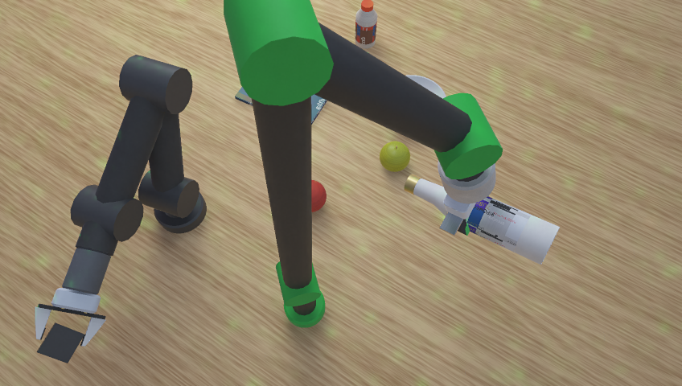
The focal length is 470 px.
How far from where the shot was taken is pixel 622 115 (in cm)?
113.2

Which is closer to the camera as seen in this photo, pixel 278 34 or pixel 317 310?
pixel 278 34

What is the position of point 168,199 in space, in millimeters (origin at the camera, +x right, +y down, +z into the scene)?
(-329, 12, 888)

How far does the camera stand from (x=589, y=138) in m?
1.100

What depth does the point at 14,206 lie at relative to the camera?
101.7 cm

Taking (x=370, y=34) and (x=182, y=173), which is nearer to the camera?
(x=182, y=173)

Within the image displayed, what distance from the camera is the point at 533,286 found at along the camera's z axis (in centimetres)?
93.3

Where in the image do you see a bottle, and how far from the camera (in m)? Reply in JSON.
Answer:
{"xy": [495, 221], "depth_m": 0.668}

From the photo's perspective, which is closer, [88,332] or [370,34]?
[88,332]

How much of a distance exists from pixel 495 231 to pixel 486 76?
2.115ft

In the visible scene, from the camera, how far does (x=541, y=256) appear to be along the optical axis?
2.112 feet

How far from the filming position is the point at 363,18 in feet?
3.790

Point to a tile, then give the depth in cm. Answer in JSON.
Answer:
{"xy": [60, 342], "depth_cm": 74.6}

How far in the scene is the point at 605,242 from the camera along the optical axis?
97.7 cm

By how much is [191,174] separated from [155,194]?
0.555 feet

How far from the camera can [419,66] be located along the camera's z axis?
120.5 cm

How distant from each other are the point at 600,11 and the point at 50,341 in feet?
4.948

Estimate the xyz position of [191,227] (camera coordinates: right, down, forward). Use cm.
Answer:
(-31.4, 7.4, 97.9)

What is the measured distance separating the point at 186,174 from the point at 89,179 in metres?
0.216
